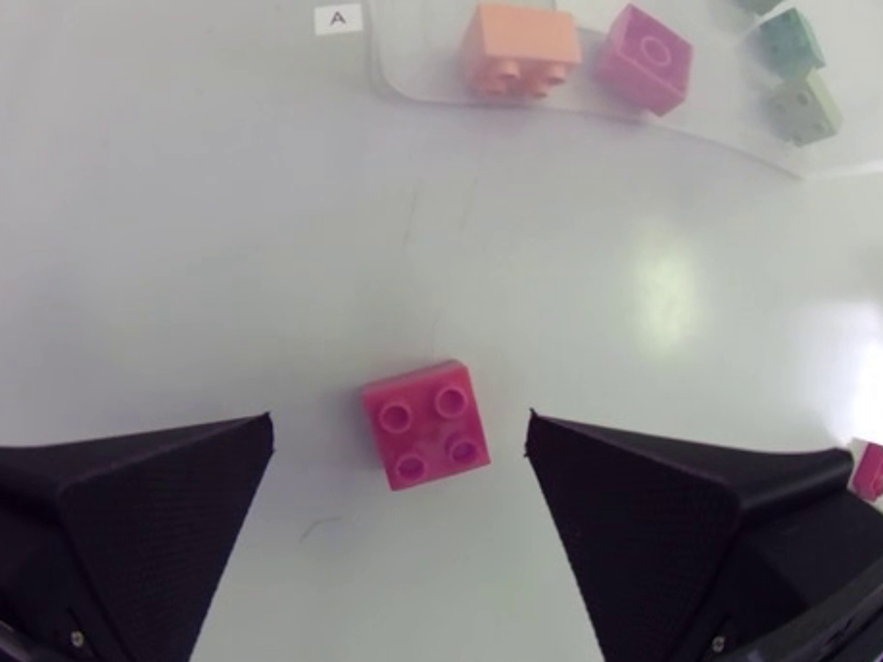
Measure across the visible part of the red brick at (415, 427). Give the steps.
Real size: about 3.3 cm
Opposite edges: (372, 439), (477, 410)
Apparent size = sqrt((477 - 372)^2 + (439 - 410)^2) = 109 px
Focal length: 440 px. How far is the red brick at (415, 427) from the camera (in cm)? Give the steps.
Distance from the camera = focal length * real size / apparent size = 440 * 3.3 / 109 = 13.3 cm
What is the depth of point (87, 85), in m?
0.14
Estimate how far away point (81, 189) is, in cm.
13.7
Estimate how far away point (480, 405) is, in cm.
14.2
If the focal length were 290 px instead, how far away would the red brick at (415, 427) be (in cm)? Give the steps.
Distance from the camera = focal length * real size / apparent size = 290 * 3.3 / 109 = 8.8 cm
